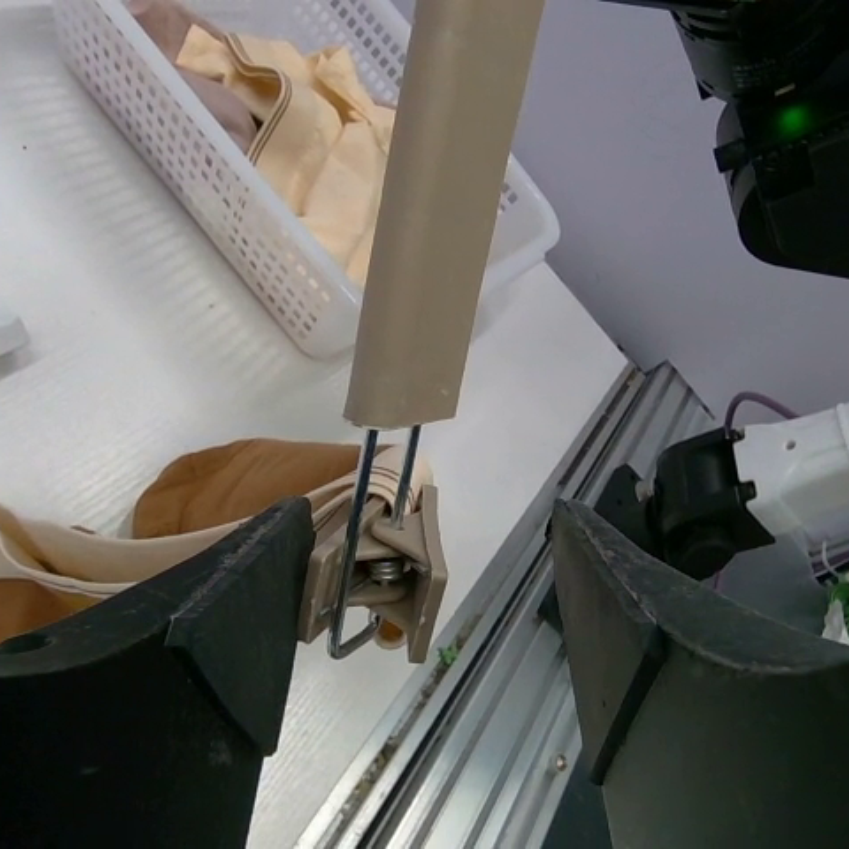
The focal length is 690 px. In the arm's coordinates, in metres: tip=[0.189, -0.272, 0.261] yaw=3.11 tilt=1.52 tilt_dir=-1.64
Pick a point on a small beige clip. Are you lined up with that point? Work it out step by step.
Small beige clip: at (400, 566)
Spot straight below the gripper: (407, 528)
Offset right in the image ≈ 0.003 m
Offset up in the image ≈ -0.005 m
Image right, in the arm's axes = (cos(yaw), sin(yaw)) = (cos(3.11), sin(3.11)) = (-1.000, 0.032)
Image up, in the arm's axes = (-sin(yaw), cos(yaw)) = (-0.032, -1.000)
Move = offset right · image right + offset up · image up = 0.003 · (-1.000, 0.032) + (-0.005) · (-0.032, -1.000) = (-0.003, 0.005) m
New position = tip + move = (0.189, -0.272) + (-0.003, 0.005) = (0.186, -0.267) m
Length of the move = √((-0.003)² + 0.005²) = 0.006 m
Lined up (within 0.02 m)? 0.006 < 0.02, so yes
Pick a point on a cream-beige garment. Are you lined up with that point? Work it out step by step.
Cream-beige garment: at (313, 133)
Spot straight below the gripper: (407, 528)
Offset right in the image ≈ 0.007 m (as if seen from straight overhead; perspective puts the point's pixel left of the landing spot)
Offset up in the image ≈ 0.400 m
Image right, in the arm's axes = (cos(yaw), sin(yaw)) = (cos(3.11), sin(3.11)) = (-1.000, 0.032)
Image up, in the arm's axes = (-sin(yaw), cos(yaw)) = (-0.032, -1.000)
Move = offset right · image right + offset up · image up = 0.007 · (-1.000, 0.032) + 0.400 · (-0.032, -1.000) = (-0.020, -0.400) m
New position = tip + move = (0.189, -0.272) + (-0.020, -0.400) = (0.169, -0.672) m
Length of the move = √((-0.020)² + (-0.400)²) = 0.400 m
Lined up (within 0.02 m)? 0.400 ≥ 0.02, so no
